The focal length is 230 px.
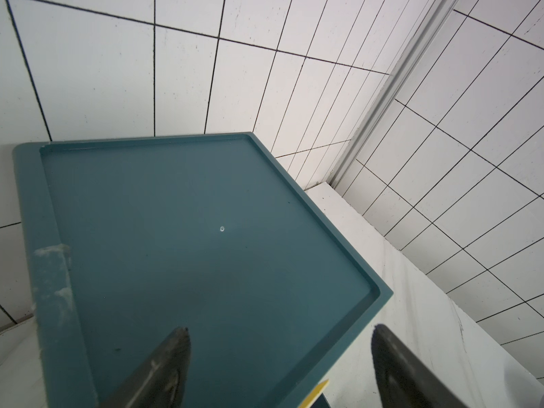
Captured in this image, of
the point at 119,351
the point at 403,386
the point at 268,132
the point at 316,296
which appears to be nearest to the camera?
the point at 403,386

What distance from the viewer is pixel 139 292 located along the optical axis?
11.5cm

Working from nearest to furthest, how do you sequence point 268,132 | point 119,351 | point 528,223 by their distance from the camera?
point 119,351
point 268,132
point 528,223

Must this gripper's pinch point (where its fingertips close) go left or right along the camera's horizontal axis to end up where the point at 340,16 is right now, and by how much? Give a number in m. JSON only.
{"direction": "right", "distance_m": 0.092}

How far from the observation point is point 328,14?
0.949 feet

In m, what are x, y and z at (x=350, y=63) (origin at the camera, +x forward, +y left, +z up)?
(0.388, -0.134, 0.224)

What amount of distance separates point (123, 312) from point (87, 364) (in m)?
0.02

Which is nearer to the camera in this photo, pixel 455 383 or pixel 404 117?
pixel 455 383

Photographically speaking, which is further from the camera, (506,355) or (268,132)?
(506,355)

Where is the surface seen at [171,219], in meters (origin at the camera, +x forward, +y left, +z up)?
(0.148, 0.065, -0.009)

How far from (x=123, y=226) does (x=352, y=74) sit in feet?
1.42

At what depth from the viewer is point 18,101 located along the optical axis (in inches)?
6.15

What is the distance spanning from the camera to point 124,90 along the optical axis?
19.5 cm

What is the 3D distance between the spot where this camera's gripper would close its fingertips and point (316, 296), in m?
0.06

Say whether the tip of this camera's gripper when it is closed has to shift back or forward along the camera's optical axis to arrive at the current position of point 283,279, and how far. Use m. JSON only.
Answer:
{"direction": "forward", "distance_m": 0.054}

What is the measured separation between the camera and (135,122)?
0.711 feet

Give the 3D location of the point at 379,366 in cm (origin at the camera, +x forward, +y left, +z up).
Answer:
(8.5, -4.0, -5.6)

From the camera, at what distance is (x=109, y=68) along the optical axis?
0.18 metres

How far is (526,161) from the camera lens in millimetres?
408

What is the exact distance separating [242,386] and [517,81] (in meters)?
0.59

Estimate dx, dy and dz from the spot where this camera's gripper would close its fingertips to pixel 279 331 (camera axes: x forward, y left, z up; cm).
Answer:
(3.1, -0.4, -1.6)

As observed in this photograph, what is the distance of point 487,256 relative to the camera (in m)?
0.49

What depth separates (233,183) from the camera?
7.50 inches

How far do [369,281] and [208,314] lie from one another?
0.376 ft

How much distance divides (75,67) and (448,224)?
662 millimetres

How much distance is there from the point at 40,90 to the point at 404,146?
605mm

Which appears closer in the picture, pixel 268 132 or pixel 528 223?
pixel 268 132
